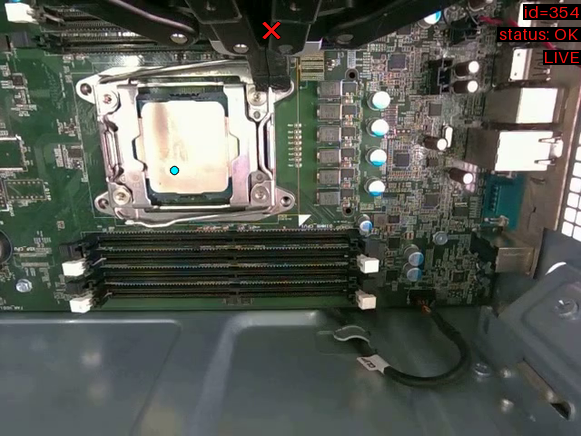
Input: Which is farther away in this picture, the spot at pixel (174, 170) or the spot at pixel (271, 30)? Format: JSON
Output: {"result": "spot at pixel (174, 170)"}
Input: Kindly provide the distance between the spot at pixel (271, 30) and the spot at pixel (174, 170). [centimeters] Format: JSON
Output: {"result_cm": 9.4}
